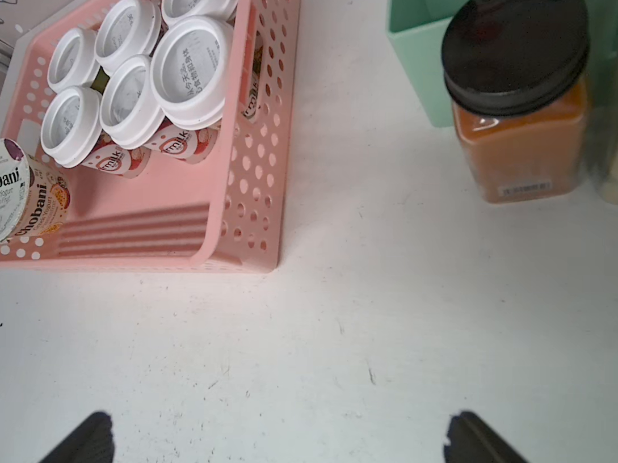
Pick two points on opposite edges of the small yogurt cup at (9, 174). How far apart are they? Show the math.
Actual size: about 9.4 cm
Edges: (2, 139), (22, 235)
Apparent size = sqrt((22 - 2)^2 + (235 - 139)^2) = 98 px
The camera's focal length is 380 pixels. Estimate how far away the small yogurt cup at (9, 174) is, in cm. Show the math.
Distance = focal length * actual size / apparent size = 380 * 9.4 / 98 = 36.4 cm
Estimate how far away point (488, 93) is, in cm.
12.7
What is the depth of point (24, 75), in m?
0.43
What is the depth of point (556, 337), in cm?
18.3
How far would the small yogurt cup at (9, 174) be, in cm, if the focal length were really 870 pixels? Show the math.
Distance = focal length * actual size / apparent size = 870 * 9.4 / 98 = 83.4 cm
